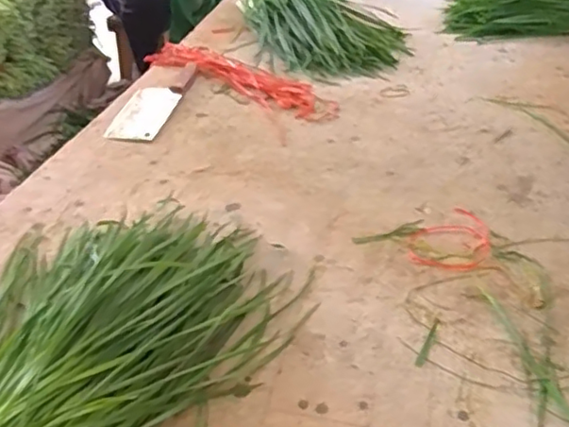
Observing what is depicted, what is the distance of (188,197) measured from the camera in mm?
878

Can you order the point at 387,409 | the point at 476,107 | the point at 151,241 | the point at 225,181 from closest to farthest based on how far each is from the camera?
the point at 387,409, the point at 151,241, the point at 225,181, the point at 476,107

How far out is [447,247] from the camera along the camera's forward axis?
785mm

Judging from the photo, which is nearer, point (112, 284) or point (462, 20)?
point (112, 284)

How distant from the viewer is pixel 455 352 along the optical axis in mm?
639

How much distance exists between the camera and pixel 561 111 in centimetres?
108.9

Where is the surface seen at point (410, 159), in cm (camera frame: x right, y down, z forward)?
(20.4, -8.7, 97.3)

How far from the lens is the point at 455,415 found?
1.879 feet

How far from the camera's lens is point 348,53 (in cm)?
126.3

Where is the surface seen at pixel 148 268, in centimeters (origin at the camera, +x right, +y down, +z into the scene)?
(-15.0, 6.1, 67.3)

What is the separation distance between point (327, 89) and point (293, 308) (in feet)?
2.022

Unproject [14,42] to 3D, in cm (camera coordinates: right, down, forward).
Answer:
(-68.4, -43.3, 158.7)

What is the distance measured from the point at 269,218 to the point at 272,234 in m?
0.039

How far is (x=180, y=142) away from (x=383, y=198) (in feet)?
1.165

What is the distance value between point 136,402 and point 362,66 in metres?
0.906

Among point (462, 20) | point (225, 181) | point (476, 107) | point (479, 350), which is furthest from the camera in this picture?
point (462, 20)

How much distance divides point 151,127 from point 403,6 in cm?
88.6

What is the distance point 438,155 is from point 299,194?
251mm

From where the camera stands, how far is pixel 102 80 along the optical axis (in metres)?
1.983

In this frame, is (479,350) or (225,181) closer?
(479,350)

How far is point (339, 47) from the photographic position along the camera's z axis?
1.266 m

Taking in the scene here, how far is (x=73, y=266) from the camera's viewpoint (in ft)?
2.372

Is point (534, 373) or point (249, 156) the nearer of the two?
point (534, 373)
